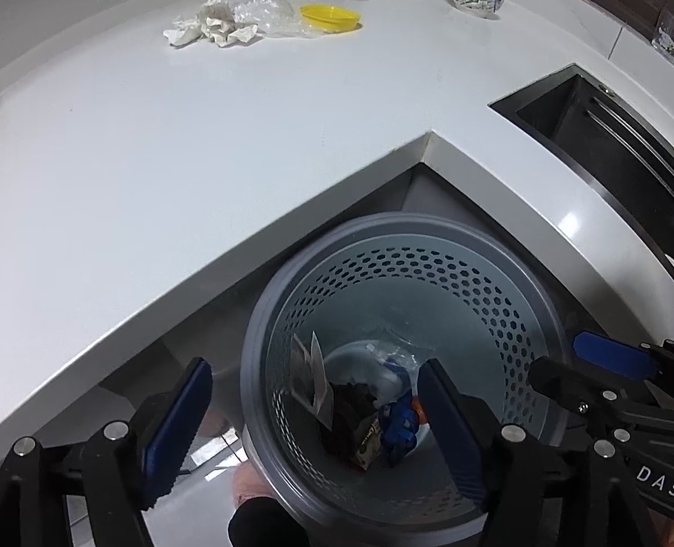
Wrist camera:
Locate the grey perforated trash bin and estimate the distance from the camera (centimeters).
(x=501, y=290), 30.0 cm
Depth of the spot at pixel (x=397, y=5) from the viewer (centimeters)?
45.5
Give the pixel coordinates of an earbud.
not in this picture
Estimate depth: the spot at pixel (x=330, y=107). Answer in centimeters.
25.8
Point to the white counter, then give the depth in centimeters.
(x=146, y=150), 22.1 cm
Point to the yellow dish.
(x=331, y=16)
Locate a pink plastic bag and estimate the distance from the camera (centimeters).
no pink plastic bag in view
